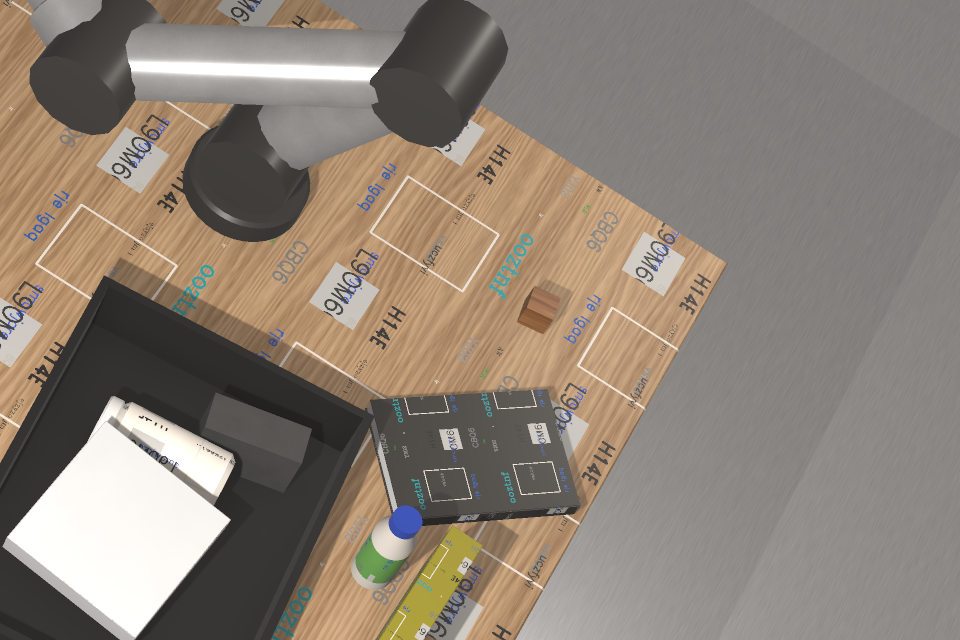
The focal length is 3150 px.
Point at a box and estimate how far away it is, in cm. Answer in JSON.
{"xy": [116, 533], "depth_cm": 294.9}
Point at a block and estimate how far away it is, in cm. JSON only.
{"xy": [538, 310], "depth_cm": 330.1}
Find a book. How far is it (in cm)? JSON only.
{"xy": [473, 456], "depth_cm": 319.6}
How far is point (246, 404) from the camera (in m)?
3.079
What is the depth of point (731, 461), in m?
4.277
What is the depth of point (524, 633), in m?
4.029
